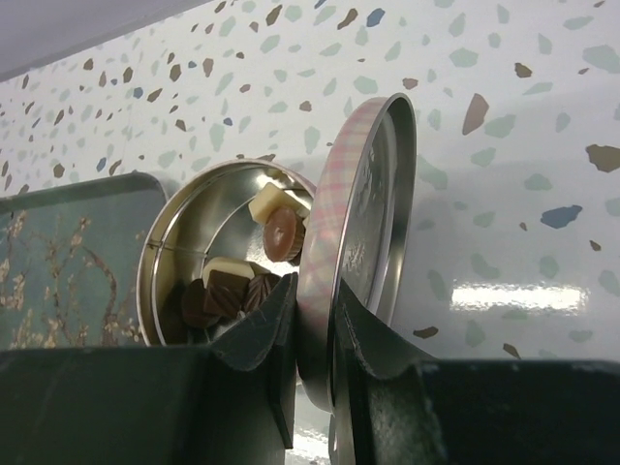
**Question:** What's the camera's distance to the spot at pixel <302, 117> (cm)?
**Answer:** It's about 28.9 centimetres away.

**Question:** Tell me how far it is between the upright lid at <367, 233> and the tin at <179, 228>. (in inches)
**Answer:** Roughly 5.2 inches in a straight line.

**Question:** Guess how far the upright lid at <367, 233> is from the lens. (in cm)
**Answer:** 19.4 centimetres or so.

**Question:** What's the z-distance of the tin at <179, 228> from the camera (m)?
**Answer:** 0.253 metres.

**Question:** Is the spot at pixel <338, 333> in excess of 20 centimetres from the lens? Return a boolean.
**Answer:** false

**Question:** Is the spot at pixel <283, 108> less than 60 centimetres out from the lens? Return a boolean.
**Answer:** true

